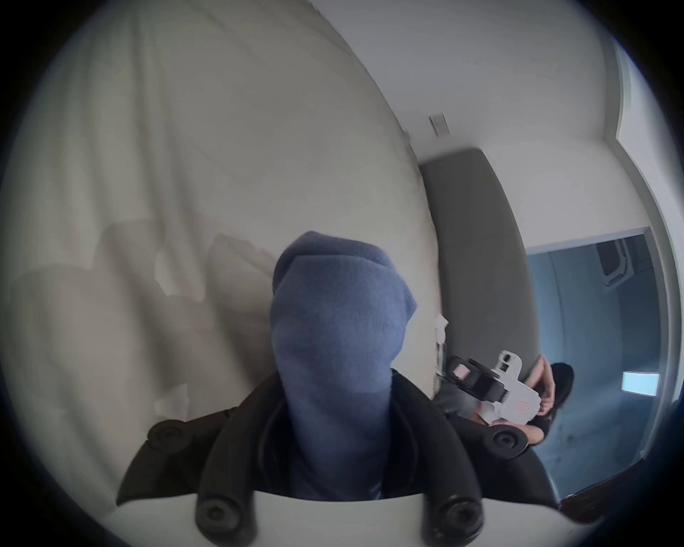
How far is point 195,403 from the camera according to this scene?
0.092m

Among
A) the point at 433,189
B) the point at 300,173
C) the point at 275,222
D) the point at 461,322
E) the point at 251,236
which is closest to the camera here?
the point at 251,236

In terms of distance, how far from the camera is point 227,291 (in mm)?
131

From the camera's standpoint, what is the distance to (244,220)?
0.494 feet

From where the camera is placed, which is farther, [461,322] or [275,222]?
[461,322]

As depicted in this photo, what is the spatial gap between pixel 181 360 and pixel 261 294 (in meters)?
0.081

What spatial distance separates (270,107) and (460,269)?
1038 millimetres

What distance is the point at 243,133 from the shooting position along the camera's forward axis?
0.489 ft

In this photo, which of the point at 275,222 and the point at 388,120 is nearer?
the point at 275,222

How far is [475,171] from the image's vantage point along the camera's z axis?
1.019 metres

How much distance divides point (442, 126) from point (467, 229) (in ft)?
2.396

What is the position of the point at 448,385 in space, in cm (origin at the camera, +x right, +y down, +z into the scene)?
(47.4, 49.7, 74.2)

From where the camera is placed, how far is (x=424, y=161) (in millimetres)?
1284

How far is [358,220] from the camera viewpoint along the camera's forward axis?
318 millimetres

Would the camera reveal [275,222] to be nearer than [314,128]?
Yes

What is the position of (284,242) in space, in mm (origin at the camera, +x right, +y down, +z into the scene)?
(-54, -30, 185)

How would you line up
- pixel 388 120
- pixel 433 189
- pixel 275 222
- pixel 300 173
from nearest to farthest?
pixel 275 222 → pixel 300 173 → pixel 388 120 → pixel 433 189

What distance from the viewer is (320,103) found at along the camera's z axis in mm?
274

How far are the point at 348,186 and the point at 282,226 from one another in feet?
0.556

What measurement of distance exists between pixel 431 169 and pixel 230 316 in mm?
1517

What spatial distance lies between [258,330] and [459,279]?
3.343 feet

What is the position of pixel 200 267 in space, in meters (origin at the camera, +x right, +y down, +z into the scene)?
(-0.097, -0.005, 0.116)

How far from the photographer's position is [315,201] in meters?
0.231
